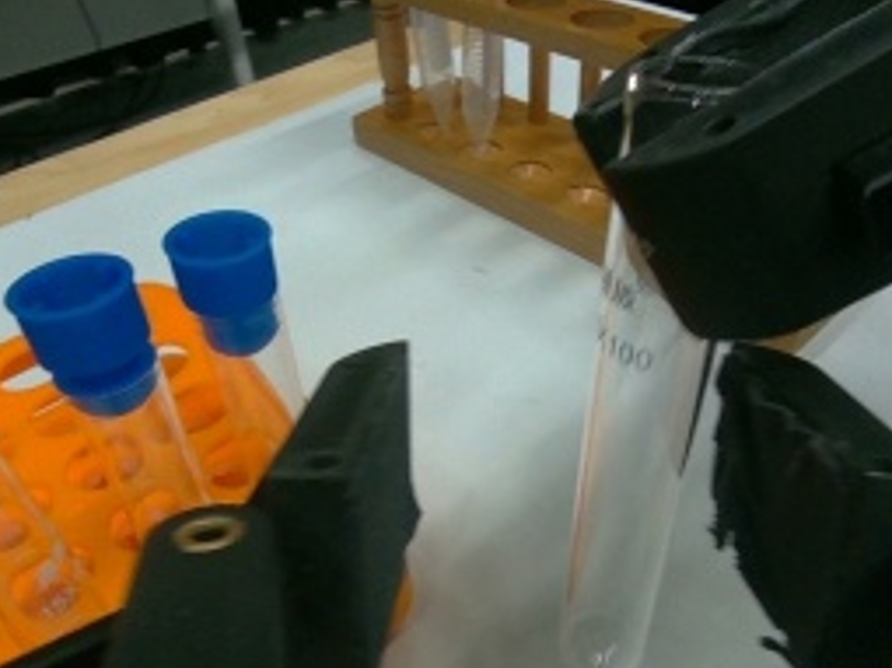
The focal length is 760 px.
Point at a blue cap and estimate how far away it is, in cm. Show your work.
Position in the image: (71, 299)
Edge pixels: (59, 259), (111, 415)
Apparent span = √((111 − 59)² + (415 − 259)²) = 164 px
True span ≈ 2.3 cm
Distance from the camera = focal length × true span / apparent span = 760 × 2.3 / 164 = 10.7 cm
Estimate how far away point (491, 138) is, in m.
0.347
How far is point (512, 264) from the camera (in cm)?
30.6
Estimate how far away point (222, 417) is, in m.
0.185
